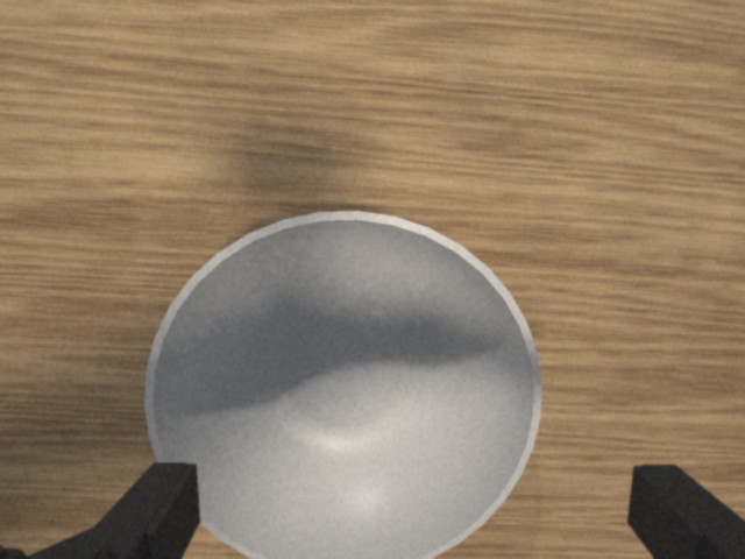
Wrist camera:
> gripper cam: up or down to line up with the point at (175,200)? Tell me briefly.
Up, in its own frame.
> sideways move needed to align with the bowl near (345,389)? Tell me briefly.
Should be 0.8 inches left.
> quick check: the point at (706,4) left or right of the tool tip
Tell me briefly.
I'd say right.
> Sideways distance, fingertips to the point at (175,200)? Tell me briefly.
Looks like 3.7 inches left.
> Tell me the end-effector-frame translation to the point at (218,27). Tell me briefly.
It needs 2.8 inches left, 5.0 inches up and 4.7 inches forward.
